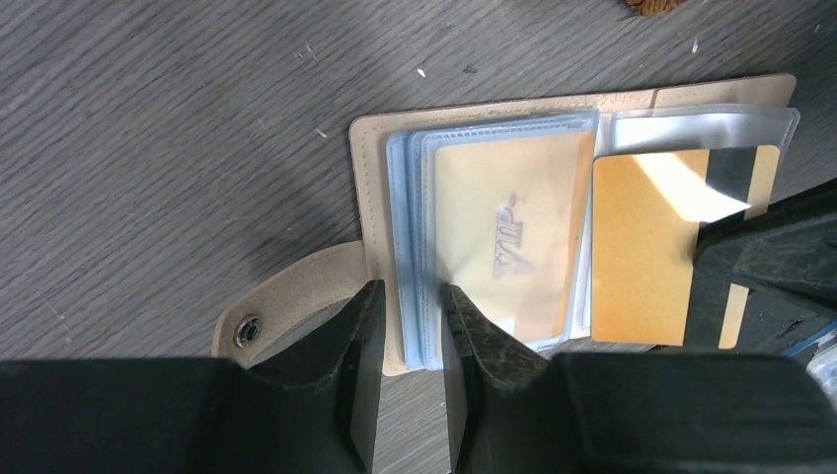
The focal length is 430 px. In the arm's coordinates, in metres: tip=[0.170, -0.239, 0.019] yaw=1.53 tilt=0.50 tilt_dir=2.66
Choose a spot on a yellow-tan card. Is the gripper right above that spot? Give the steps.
Yellow-tan card: at (663, 193)
Where the gripper would land: (408, 288)
Error right in the image ≈ 0.087 m
Error up in the image ≈ 0.034 m
Image right, in the arm's axes = (cos(yaw), sin(yaw)) = (cos(1.53), sin(1.53)) = (0.041, 0.999)
Image up, in the arm's axes = (-sin(yaw), cos(yaw)) = (-0.999, 0.041)
Move = error right × image right + error up × image up = 0.087 × (0.041, 0.999) + 0.034 × (-0.999, 0.041) = (-0.030, 0.088) m
New position = tip + move = (0.170, -0.239) + (-0.030, 0.088) = (0.140, -0.151) m
Length of the move = √((-0.030)² + 0.088²) = 0.093 m
Lined up (within 0.02 m)? 0.093 ≥ 0.02, so no
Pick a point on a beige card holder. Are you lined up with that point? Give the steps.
Beige card holder: at (324, 278)
Where the gripper would land: (408, 288)
Error right in the image ≈ -0.028 m
Error up in the image ≈ 0.005 m
Image right, in the arm's axes = (cos(yaw), sin(yaw)) = (cos(1.53), sin(1.53)) = (0.041, 0.999)
Image up, in the arm's axes = (-sin(yaw), cos(yaw)) = (-0.999, 0.041)
Move = error right × image right + error up × image up = -0.028 × (0.041, 0.999) + 0.005 × (-0.999, 0.041) = (-0.006, -0.028) m
New position = tip + move = (0.170, -0.239) + (-0.006, -0.028) = (0.164, -0.267) m
Length of the move = √((-0.006)² + (-0.028)²) = 0.029 m
Lined up (within 0.02 m)? 0.029 ≥ 0.02, so no
